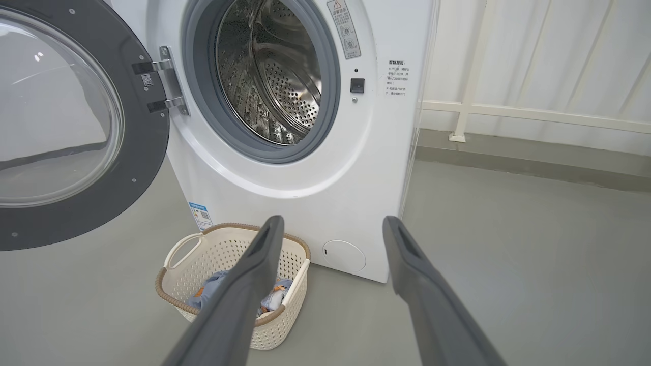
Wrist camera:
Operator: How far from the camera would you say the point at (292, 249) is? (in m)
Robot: Depth: 0.575 metres.
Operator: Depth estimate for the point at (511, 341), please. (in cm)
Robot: It's 47.7 centimetres away.
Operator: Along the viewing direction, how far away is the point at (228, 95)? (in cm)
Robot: Its depth is about 59.7 centimetres.
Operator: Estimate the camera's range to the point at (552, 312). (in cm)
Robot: Maybe 51.8 centimetres.
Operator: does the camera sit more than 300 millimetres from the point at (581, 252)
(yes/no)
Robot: Yes.
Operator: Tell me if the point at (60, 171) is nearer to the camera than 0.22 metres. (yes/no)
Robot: No.
